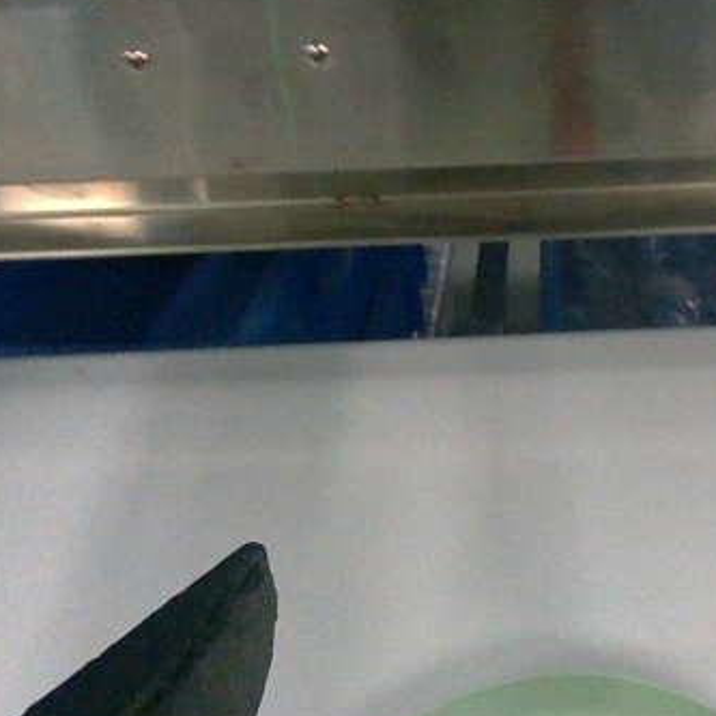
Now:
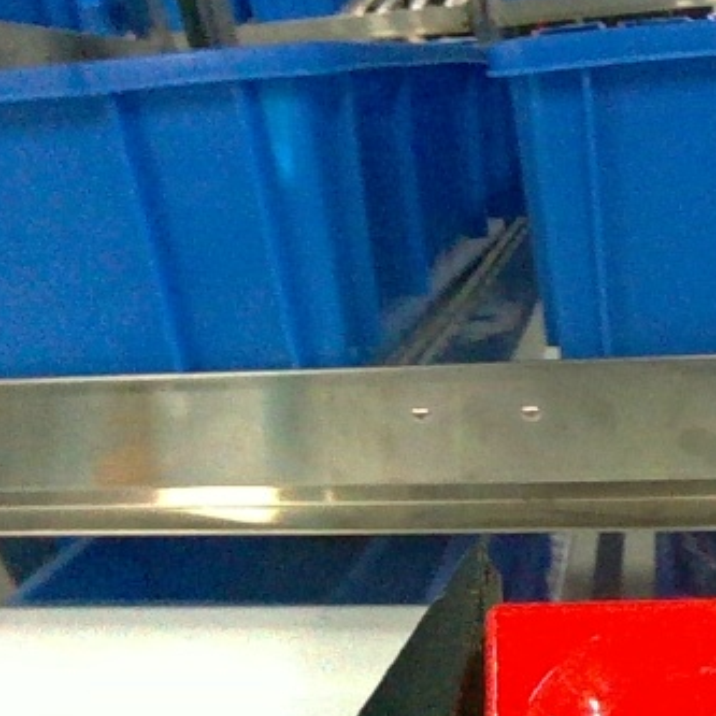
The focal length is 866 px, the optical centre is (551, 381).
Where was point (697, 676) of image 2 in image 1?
moved
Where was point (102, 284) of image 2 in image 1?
out of view
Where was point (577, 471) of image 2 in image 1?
[402, 153]
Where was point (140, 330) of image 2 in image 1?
out of view
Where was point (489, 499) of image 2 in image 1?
[278, 201]
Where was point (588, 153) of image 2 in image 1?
out of view
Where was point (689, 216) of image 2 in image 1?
out of view
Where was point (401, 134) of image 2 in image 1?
out of view
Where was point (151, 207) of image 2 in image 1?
out of view
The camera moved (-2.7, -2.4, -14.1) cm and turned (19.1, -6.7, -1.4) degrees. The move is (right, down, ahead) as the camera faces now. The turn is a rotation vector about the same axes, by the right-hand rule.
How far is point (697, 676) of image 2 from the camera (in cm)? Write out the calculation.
Same point in image 1: it moved, so can't triangulate
Depth by eye ≈ 6.8 cm
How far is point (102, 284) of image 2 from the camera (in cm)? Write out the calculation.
Same point in image 1: out of view, so can't triangulate
Depth by eye ≈ 43.3 cm
